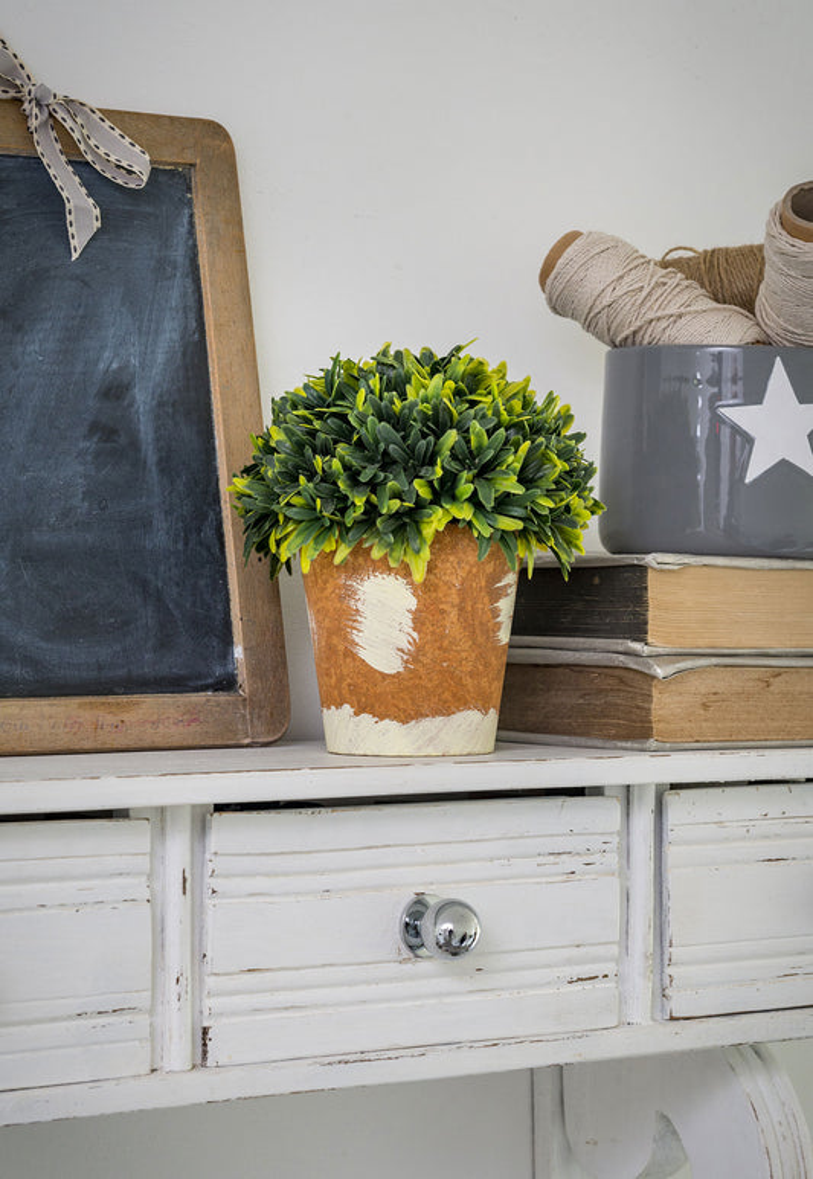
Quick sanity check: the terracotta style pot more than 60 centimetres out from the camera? Yep.
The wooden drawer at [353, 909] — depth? 86 centimetres.
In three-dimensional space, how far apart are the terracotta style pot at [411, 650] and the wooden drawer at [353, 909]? 14 centimetres.
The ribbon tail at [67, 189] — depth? 102 centimetres.
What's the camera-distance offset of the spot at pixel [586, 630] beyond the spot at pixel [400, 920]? 14 centimetres.
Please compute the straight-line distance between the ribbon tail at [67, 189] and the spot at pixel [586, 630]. 40 centimetres.
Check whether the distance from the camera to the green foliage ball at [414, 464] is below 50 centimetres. Nope.
